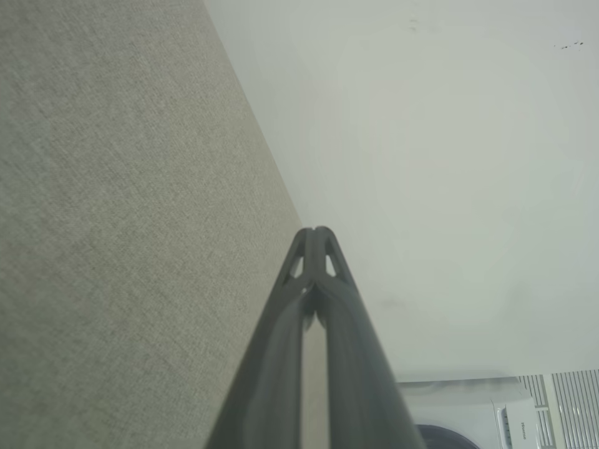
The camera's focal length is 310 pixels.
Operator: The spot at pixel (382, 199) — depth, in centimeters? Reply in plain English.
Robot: 70 cm from the camera.
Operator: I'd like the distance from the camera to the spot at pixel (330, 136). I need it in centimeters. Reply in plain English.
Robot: Around 63 cm.
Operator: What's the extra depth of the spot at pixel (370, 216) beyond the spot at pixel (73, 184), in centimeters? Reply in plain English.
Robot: Close to 58 cm.
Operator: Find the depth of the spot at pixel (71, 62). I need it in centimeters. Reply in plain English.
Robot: Approximately 17 cm.
